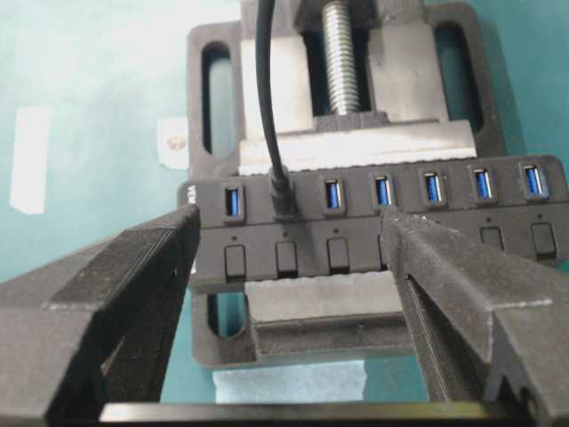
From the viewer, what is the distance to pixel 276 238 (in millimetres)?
233

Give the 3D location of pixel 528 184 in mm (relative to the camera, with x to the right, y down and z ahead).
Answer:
(101, -15, 236)

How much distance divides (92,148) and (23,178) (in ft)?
0.13

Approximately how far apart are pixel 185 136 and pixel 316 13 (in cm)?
9.3

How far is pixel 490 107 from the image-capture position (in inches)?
11.77

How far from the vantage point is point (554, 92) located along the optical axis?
0.31 meters

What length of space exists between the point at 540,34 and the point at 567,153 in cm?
7.3

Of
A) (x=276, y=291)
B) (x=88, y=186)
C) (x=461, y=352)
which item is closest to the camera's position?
(x=461, y=352)

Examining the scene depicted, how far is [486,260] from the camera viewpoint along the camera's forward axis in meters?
0.11

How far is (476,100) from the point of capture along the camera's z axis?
1.001 ft

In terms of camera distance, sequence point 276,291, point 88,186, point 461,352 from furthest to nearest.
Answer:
point 88,186 → point 276,291 → point 461,352

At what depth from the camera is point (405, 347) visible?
0.23m

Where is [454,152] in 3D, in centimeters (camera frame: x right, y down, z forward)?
(7.3, -2.8, 24.3)

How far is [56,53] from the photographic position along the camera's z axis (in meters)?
0.33

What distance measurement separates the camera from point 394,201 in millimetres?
234

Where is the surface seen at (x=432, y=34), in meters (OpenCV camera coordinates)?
(0.077, -0.095, 0.295)

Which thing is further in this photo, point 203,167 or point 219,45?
point 219,45

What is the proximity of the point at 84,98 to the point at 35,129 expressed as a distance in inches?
1.24

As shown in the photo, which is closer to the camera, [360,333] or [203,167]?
[360,333]

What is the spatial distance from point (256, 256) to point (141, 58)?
0.16m

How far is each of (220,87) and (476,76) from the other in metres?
0.14

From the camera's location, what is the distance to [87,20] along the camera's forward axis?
1.105 feet

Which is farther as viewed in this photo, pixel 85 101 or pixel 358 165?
pixel 85 101
